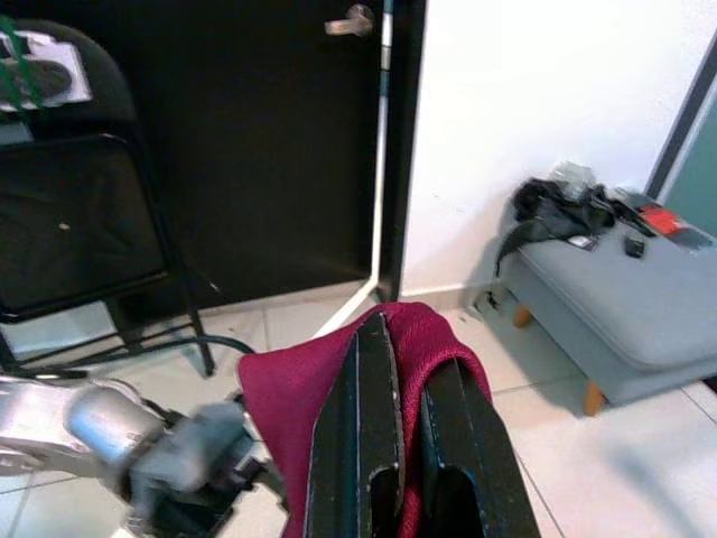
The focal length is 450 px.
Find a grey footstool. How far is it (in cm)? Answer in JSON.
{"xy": [633, 319], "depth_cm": 93.6}
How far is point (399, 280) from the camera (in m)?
1.34
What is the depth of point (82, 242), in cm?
100.0
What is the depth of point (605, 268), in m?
1.06
